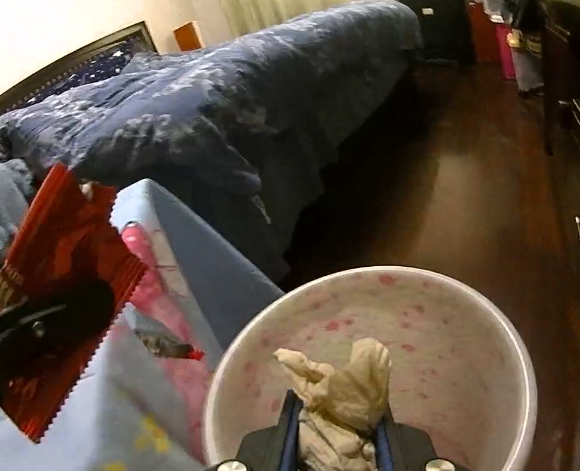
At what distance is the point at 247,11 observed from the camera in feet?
9.893

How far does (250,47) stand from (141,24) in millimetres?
2669

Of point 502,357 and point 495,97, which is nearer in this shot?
point 502,357

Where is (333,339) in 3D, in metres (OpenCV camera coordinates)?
(0.040, 0.094, 0.326)

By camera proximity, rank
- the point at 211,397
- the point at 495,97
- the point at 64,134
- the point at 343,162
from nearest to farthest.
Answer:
the point at 211,397, the point at 64,134, the point at 343,162, the point at 495,97

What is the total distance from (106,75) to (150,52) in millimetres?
589

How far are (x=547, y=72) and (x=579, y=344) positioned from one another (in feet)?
2.769

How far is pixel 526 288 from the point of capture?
71.8cm

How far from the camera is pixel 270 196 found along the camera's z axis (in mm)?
780

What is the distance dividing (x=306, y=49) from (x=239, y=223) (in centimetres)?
47.6

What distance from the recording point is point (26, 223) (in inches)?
4.23

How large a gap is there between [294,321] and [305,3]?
3241 mm

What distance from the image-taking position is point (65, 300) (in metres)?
0.111

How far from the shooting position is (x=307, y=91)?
0.868m

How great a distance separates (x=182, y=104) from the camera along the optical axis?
603 mm

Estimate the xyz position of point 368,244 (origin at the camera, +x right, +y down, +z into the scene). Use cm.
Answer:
(21.6, 2.4, 101.3)

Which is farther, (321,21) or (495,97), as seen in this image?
(495,97)

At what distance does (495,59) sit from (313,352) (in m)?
2.650

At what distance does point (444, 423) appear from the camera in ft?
1.153

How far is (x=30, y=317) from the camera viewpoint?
0.094m

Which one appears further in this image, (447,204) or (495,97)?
(495,97)

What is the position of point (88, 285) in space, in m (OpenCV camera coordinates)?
(-0.076, 0.015, 0.124)

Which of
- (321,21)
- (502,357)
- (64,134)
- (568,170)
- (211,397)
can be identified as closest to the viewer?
(502,357)
